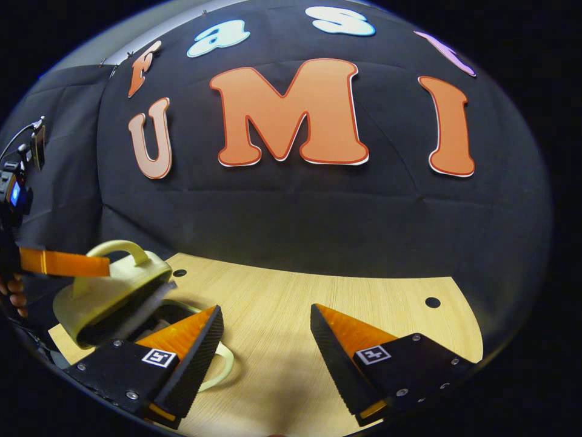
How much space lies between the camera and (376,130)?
1.217 feet

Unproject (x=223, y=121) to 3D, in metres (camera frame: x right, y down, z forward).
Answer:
(-0.166, -0.291, 0.429)

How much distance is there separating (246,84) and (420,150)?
0.461 m

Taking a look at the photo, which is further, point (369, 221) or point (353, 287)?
point (353, 287)

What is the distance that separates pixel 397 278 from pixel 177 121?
2.944ft

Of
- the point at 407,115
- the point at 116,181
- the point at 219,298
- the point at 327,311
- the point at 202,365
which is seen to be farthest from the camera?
the point at 116,181

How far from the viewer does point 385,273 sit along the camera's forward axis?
1.811 feet

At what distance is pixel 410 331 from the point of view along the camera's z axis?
0.339 meters

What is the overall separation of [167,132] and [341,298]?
30.33 inches

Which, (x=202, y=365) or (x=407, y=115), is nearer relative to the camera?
(x=202, y=365)

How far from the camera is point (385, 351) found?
0.217ft

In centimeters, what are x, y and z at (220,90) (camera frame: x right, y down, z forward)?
(-17.0, -39.4, 39.3)

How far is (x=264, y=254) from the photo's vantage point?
0.607 metres

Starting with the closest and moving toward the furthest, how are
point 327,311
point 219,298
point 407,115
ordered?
point 327,311 < point 407,115 < point 219,298

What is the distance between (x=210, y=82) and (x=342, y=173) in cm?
46.5

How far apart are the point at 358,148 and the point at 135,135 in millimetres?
760

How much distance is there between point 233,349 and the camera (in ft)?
1.040

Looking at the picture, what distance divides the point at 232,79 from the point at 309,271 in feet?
2.239

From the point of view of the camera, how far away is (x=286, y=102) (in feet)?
1.243

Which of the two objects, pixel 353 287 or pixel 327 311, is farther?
pixel 353 287

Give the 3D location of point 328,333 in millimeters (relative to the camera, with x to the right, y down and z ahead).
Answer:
(27, 81, 102)

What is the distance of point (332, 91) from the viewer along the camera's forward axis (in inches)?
13.67

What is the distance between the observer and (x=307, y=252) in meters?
0.568
